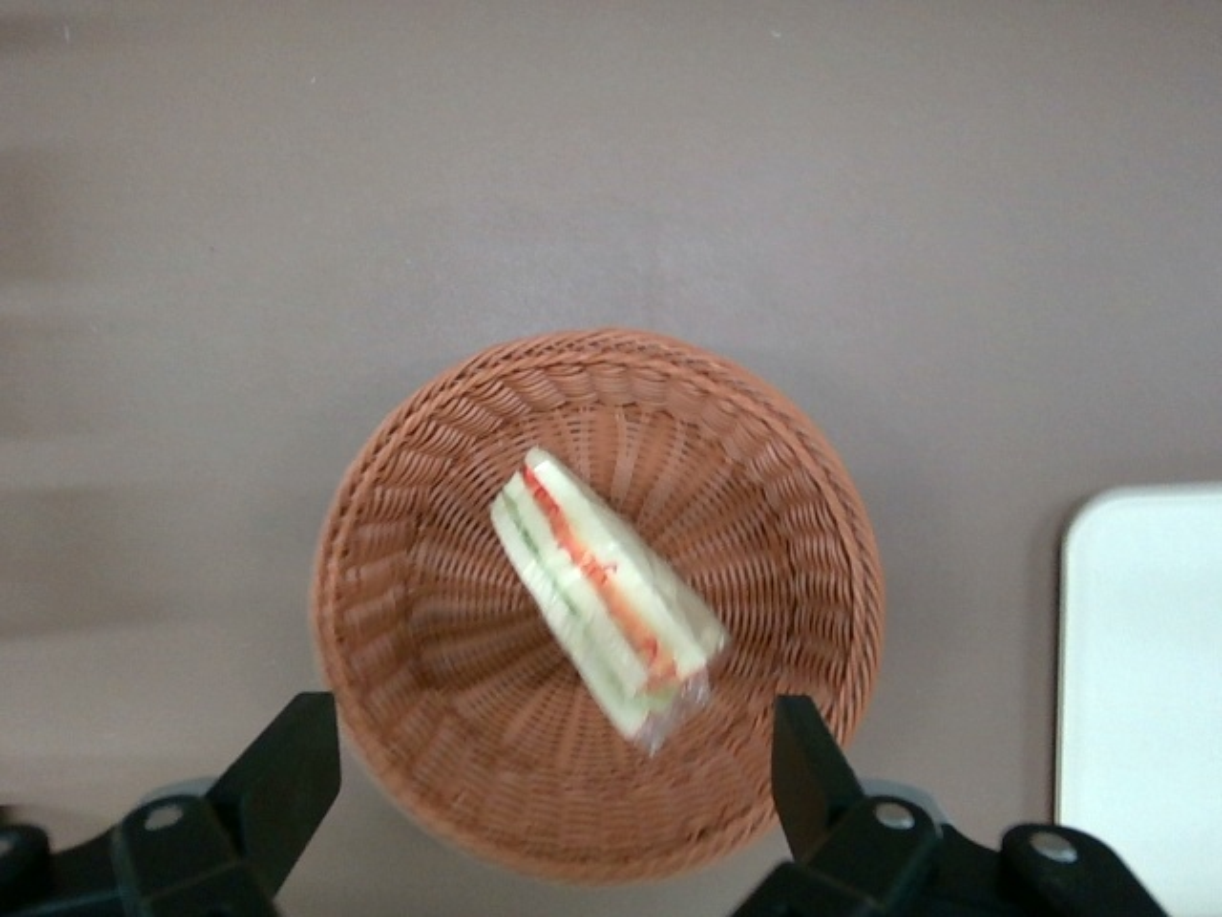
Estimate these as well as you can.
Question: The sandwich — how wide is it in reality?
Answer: 0.059 metres

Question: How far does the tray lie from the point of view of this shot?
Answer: 0.433 metres

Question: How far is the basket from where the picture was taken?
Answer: 0.420 metres

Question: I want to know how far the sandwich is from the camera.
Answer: 0.326 metres

